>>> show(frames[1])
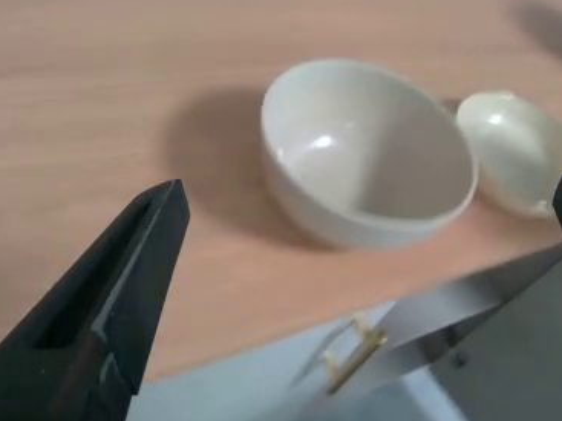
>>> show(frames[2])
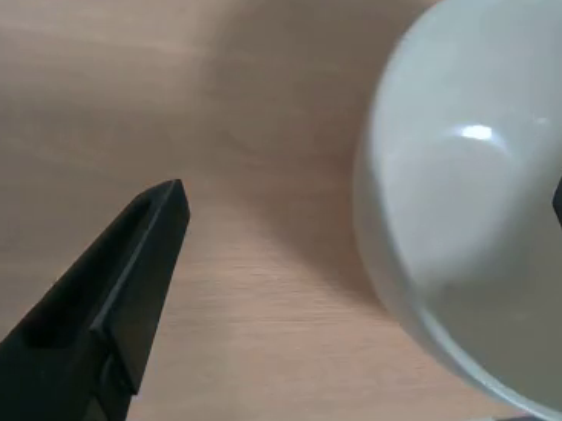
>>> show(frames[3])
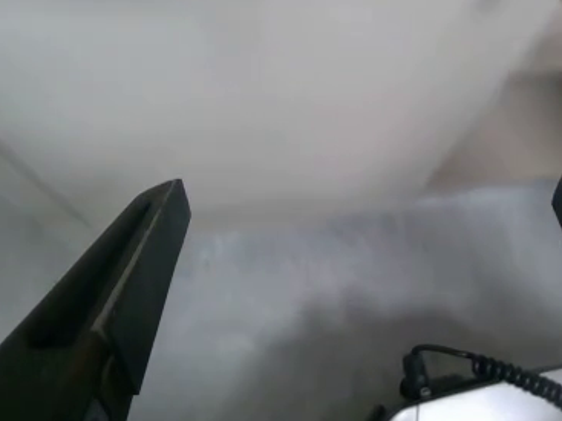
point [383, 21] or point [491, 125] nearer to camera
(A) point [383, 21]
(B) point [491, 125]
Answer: (A) point [383, 21]
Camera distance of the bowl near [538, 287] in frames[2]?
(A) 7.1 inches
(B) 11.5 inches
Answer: (A) 7.1 inches
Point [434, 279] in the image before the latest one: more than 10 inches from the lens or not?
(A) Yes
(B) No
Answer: (B) No
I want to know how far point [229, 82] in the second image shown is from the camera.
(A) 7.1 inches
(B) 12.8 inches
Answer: (A) 7.1 inches
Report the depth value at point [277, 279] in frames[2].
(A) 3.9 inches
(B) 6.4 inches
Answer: (B) 6.4 inches
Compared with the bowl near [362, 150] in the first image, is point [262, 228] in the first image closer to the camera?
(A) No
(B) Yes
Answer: (B) Yes
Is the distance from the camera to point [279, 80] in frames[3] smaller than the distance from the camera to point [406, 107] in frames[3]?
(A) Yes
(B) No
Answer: (A) Yes
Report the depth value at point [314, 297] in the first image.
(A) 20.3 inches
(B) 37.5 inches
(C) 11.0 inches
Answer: (C) 11.0 inches
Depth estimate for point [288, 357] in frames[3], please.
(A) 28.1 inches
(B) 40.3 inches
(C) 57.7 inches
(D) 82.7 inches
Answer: (A) 28.1 inches
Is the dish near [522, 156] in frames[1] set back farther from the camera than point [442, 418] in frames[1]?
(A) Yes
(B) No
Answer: (B) No
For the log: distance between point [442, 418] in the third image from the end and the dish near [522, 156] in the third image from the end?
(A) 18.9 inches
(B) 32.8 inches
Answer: (B) 32.8 inches
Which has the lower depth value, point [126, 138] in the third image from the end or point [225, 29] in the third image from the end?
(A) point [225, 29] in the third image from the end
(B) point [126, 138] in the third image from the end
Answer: (B) point [126, 138] in the third image from the end
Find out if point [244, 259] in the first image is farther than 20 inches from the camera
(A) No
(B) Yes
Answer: (A) No
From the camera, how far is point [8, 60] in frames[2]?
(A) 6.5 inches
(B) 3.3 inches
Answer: (A) 6.5 inches
